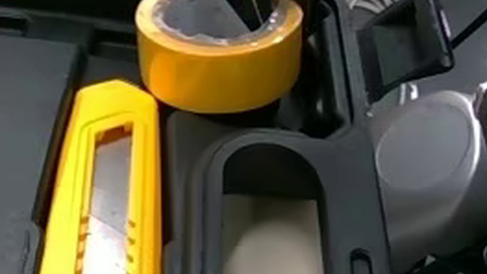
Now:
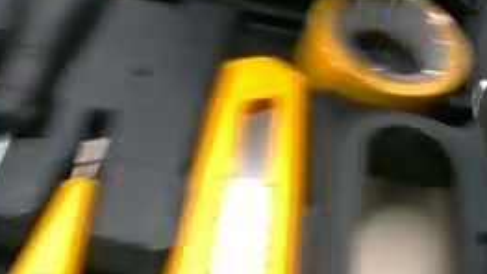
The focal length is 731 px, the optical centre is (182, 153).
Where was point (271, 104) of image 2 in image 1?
[127, 132]
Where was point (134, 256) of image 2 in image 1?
out of view
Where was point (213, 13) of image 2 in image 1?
[63, 36]
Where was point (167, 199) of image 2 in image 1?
[20, 255]
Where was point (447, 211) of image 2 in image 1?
[317, 229]
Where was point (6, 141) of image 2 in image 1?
out of view
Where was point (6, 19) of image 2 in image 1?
out of view
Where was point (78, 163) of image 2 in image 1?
out of view
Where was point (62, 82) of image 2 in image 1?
out of view
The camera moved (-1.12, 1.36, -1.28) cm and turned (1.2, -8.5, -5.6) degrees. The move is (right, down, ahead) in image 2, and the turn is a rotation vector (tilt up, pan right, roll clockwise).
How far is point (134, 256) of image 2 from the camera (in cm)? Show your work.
Match in image 1: out of view, so can't triangulate
Depth ≈ 18.0 cm
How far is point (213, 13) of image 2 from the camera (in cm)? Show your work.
Match in image 1: (63, 36)
Lens distortion: small
With the camera's turn undone = (63, 36) rotated by (-1.2, 8.5, 5.6) degrees = (184, 47)
Shift in y = 47 - 13 = 34 px
Pixels from centre = 47 - 153 = -106 px
Depth = (focal length * move down - pixels from centre * move ahead) / shift = (731 * 1.36 - (-106) * (-1.28)) / 34 = (994.16 - 135.68) / 34 = 858.48 / 34 = 25.2 cm
